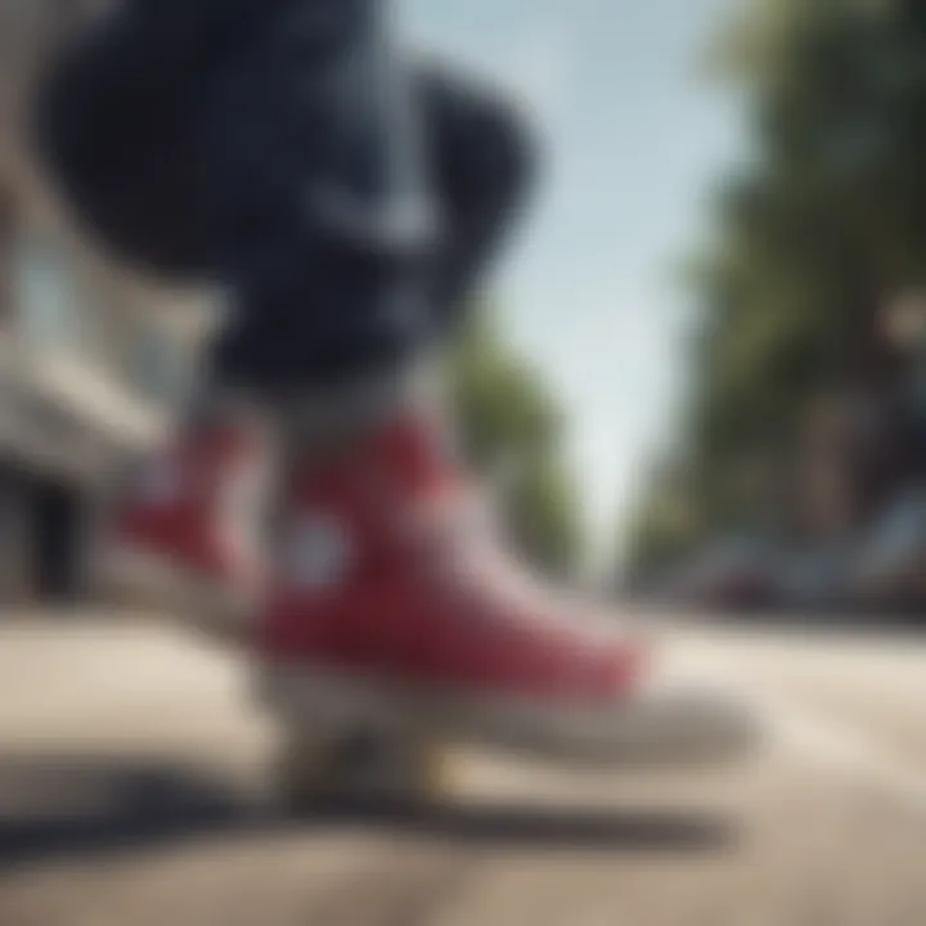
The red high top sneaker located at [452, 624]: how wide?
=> 0.12 m.
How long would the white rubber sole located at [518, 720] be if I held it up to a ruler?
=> 0.27 m.
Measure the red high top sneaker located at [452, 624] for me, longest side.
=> 0.27 m.
